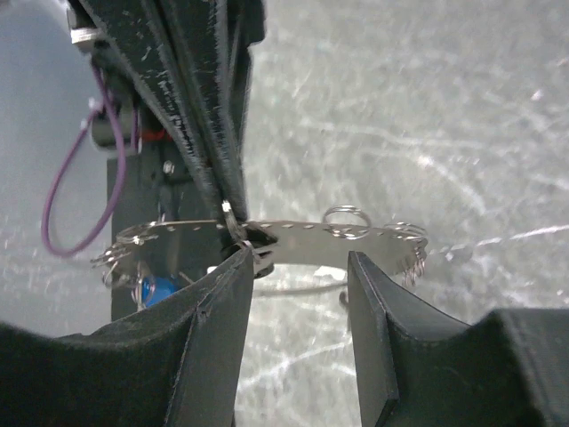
Which one's nearer, the spot at (x=391, y=336) or the spot at (x=438, y=150)? Answer in JSON.
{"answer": "spot at (x=391, y=336)"}

Which is further off, the spot at (x=428, y=310) or the spot at (x=413, y=69)? Answer in JSON.
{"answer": "spot at (x=413, y=69)"}

How much distance separates the camera from the spot at (x=18, y=197)? (Unit: inches) Answer in JSON.
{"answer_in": 19.5}

The spot at (x=413, y=69) is how far from the spot at (x=244, y=152)? (Unit: inches) Answer in JSON.
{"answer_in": 10.1}

what is distance between the spot at (x=506, y=28) and the spot at (x=428, y=310)
(Unit: inches) Answer in JSON.
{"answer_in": 23.6}

What's the camera depth reading for the spot at (x=244, y=152)? (Unit: inches) Answer in JSON.
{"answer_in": 19.3}

The spot at (x=506, y=28) is how far from the camera? (Unit: inches) Answer in JSON.
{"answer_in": 20.6}

